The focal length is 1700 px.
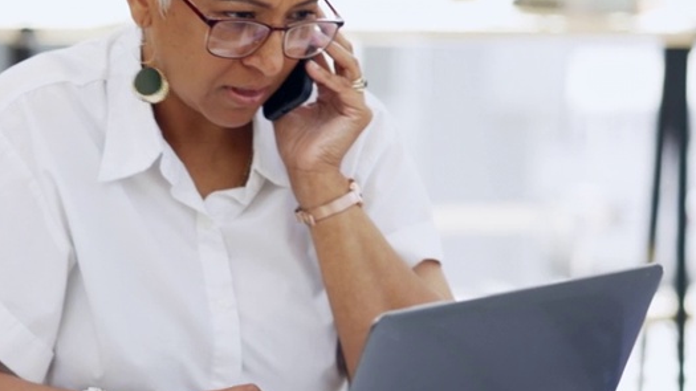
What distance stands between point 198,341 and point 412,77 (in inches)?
97.1

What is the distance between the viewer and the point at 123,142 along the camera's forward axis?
5.84ft

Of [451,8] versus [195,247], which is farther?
[451,8]

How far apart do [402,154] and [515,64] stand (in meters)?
2.33

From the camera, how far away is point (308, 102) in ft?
6.13

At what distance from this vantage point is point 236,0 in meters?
1.71

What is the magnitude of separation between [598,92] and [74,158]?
269 centimetres

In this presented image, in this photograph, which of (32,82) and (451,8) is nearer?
(32,82)

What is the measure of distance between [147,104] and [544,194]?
264cm

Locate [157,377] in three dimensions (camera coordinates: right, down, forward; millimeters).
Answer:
(-201, 191, 1792)

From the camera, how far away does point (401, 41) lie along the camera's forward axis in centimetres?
393

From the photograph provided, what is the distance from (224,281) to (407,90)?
245 centimetres

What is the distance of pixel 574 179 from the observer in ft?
14.3

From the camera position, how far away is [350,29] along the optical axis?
3464mm

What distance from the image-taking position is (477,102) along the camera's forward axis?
4256mm

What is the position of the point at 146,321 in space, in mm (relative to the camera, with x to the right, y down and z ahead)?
(-213, 133, 1797)

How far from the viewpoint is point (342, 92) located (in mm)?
1859

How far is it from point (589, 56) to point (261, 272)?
2.56 metres

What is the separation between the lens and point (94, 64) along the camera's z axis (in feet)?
6.04

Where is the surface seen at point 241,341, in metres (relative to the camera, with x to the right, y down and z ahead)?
(-0.11, 0.16, 1.82)

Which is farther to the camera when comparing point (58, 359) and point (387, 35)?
point (387, 35)
